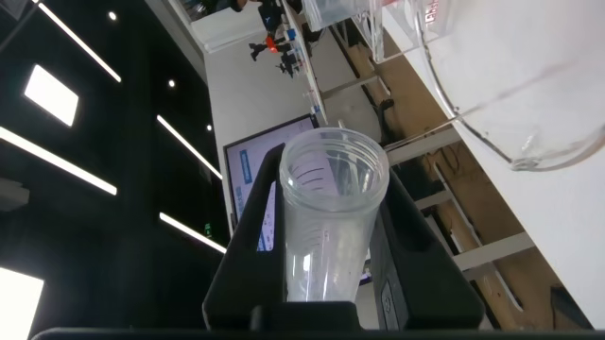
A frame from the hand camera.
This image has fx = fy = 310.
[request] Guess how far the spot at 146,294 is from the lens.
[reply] ~3.58 m
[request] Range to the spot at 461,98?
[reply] ~0.31 m
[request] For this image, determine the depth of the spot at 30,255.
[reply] ~2.64 m
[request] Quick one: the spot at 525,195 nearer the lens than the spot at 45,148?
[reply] Yes
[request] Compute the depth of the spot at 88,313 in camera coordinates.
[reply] ~2.93 m
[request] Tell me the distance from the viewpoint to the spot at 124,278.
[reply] ~3.38 m
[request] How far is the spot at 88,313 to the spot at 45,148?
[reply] ~1.64 m
